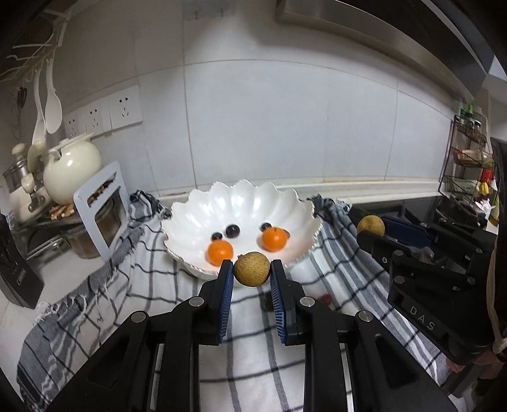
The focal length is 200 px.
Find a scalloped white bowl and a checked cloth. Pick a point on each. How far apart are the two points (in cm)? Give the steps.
Scalloped white bowl: at (240, 202), depth: about 45.6 cm
Checked cloth: at (152, 279), depth: about 30.1 cm
Offset across the image: about 20.7 cm
Depth offset = 45.6 - 30.1 = 15.5 cm
Straight-line distance = sqrt(offset across the image^2 + depth offset^2) = sqrt(20.7^2 + 15.5^2) = 25.9 cm
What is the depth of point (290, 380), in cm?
16.7
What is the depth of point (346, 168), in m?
0.503
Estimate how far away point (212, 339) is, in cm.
6.2
